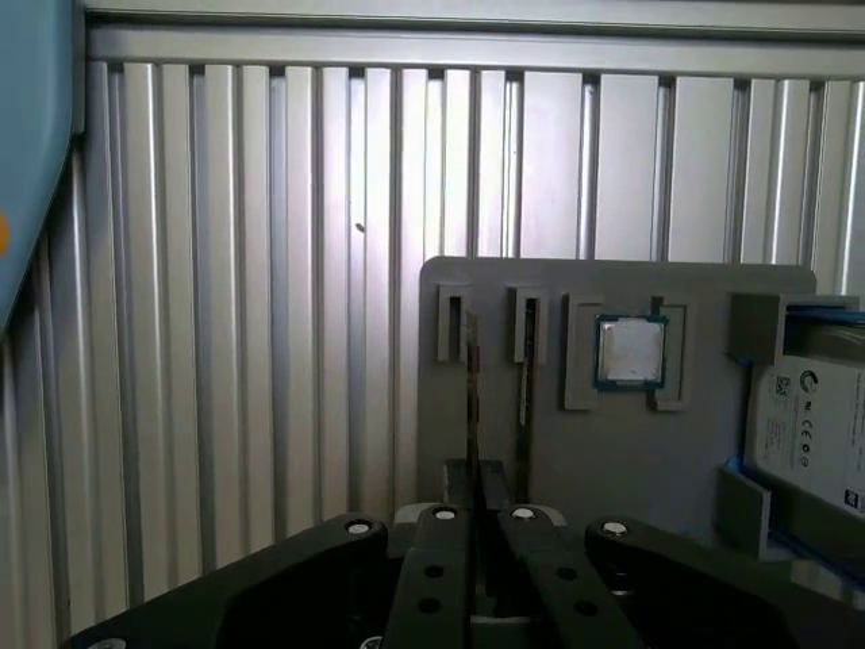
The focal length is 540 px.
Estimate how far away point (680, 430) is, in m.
0.28
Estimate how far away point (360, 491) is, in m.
0.28
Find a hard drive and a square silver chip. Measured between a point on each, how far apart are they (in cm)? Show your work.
Hard drive: pixel (811, 431), depth ≈ 23.0 cm
Square silver chip: pixel (633, 350), depth ≈ 26.2 cm
Difference across the image ≈ 7.5 cm
Depth difference = 26.2 - 23.0 = 3.2 cm
Straight-line distance = √(difference across the image² + depth difference²) = √(7.5² + 3.2²) = 8.2 cm
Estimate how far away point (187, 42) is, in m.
0.26
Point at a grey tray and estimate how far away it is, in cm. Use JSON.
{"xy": [608, 473], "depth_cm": 28.0}
